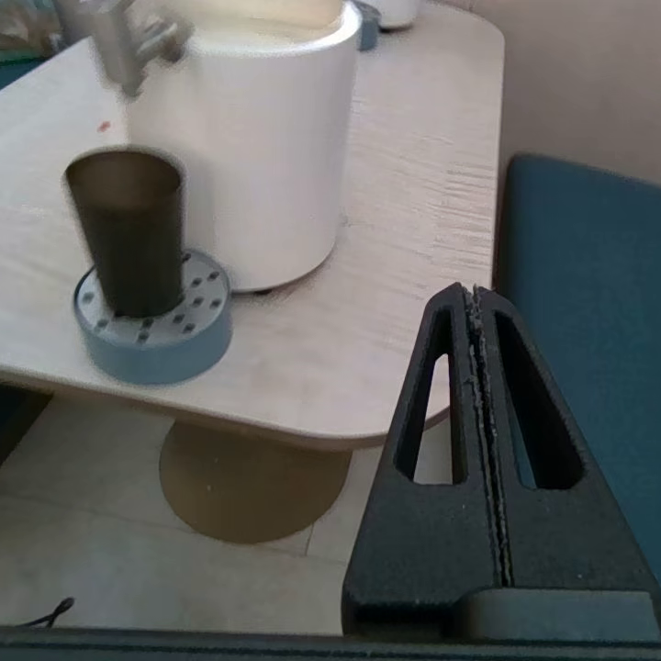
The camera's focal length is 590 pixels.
[INFO] line length the table pedestal @ column 250, row 487 to the cup @ column 123, row 180: 91.5 centimeters.
[INFO] the cup @ column 123, row 180 width estimate: 6.5 centimeters.
[INFO] the cup @ column 123, row 180 real-world length: 12.6 centimeters.
[INFO] depth order the cup @ column 123, row 180 vs the table pedestal - farther: The table pedestal.
